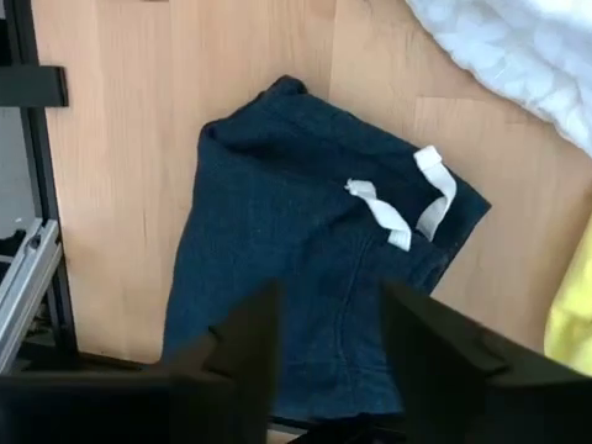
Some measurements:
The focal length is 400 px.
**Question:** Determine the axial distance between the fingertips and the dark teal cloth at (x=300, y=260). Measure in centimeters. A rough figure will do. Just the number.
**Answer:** 11

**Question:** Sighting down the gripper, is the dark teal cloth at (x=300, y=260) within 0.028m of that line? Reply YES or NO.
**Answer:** NO.

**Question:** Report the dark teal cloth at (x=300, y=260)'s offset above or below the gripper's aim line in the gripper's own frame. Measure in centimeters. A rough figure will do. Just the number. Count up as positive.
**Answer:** -4

